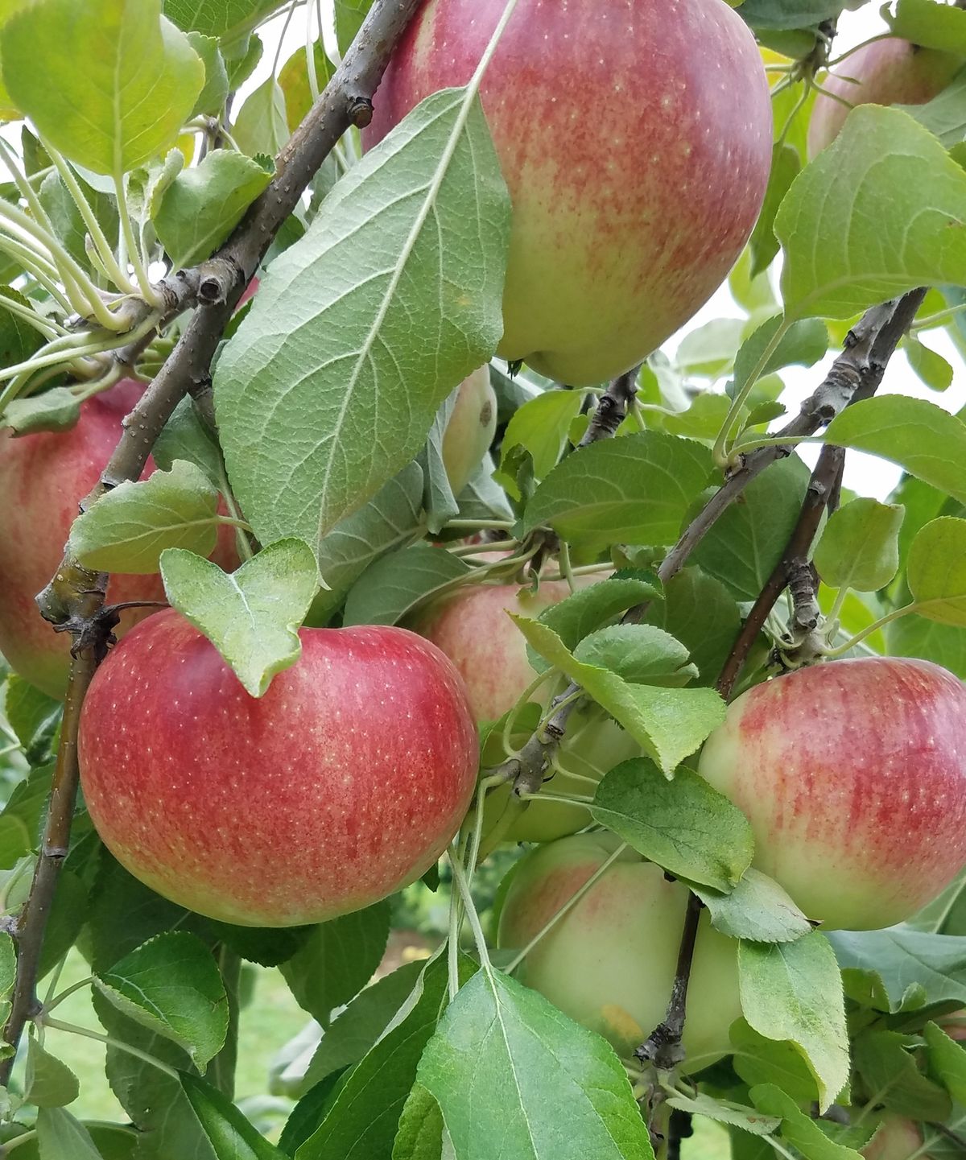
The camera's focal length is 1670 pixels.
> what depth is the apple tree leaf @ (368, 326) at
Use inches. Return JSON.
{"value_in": 12.2}
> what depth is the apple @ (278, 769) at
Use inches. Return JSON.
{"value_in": 12.1}
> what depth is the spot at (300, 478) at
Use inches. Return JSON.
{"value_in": 11.9}
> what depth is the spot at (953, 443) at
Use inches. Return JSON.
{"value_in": 12.7}
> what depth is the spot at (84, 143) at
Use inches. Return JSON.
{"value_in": 12.2}
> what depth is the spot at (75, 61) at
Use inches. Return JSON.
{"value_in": 11.6}
